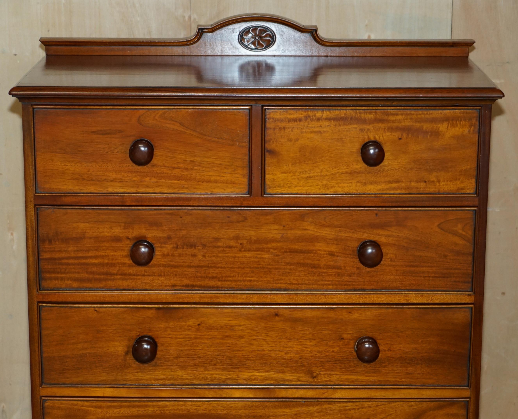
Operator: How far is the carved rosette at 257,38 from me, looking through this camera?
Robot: 209.3 cm
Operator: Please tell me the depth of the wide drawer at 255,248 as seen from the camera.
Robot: 180.9 cm
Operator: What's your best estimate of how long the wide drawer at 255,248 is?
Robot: 91.2 cm
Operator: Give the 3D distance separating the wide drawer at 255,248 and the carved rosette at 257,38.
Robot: 57.4 cm
